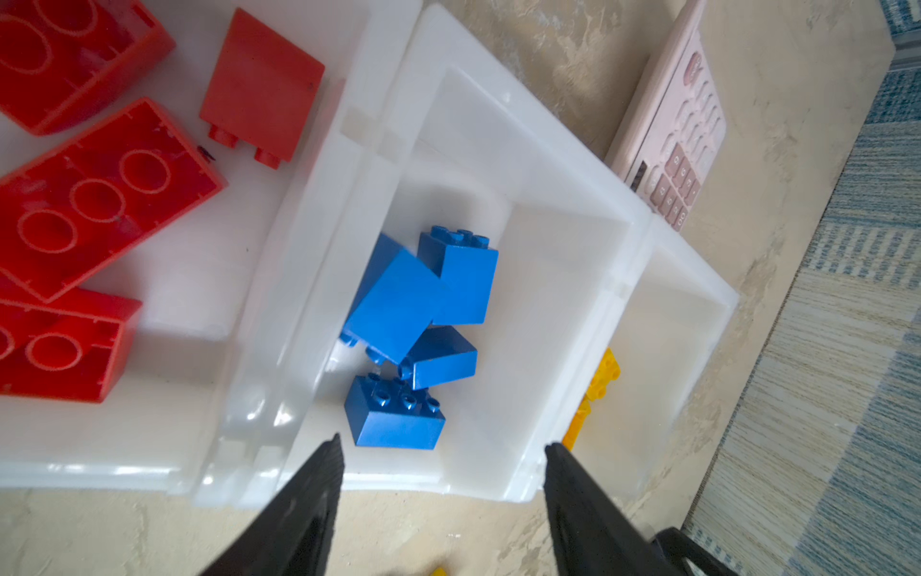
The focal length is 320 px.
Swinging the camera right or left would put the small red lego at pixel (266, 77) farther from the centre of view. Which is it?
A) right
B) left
A) right

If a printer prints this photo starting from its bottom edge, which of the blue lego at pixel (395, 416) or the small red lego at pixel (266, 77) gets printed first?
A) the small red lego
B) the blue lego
B) the blue lego

